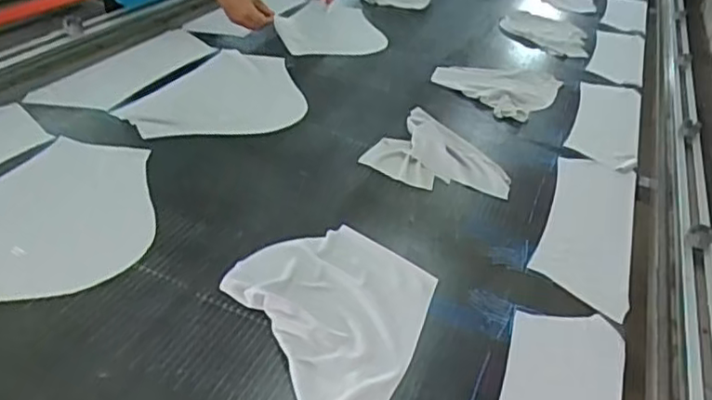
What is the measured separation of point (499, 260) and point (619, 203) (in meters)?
0.377

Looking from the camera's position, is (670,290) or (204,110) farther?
(204,110)

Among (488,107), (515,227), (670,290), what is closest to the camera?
(670,290)

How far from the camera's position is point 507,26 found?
1.928 meters

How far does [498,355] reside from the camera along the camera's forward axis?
834 millimetres

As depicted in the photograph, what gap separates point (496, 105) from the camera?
4.729 ft

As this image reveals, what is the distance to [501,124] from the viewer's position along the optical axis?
4.556 feet

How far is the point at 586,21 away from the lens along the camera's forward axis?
7.317ft

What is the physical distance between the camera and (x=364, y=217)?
3.318 feet

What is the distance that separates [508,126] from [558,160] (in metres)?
0.144

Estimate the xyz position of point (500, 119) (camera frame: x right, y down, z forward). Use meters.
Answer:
(0.316, -0.176, 1.413)

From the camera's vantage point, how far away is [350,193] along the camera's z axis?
1.062 metres

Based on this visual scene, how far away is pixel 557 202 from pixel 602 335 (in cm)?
34.2

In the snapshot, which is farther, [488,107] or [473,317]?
[488,107]

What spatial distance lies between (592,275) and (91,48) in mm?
1094

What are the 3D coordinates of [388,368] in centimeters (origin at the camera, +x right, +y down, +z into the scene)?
(4.0, 20.3, 77.7)

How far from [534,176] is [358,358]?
0.635 metres

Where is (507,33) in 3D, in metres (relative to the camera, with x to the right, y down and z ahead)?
(0.441, -0.487, 1.888)

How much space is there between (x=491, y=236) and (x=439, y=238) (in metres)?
0.089

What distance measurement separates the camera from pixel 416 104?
4.410ft

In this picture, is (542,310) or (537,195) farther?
(537,195)

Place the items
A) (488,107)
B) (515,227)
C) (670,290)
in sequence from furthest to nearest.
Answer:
(488,107)
(515,227)
(670,290)

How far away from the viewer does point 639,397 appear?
162.3 centimetres
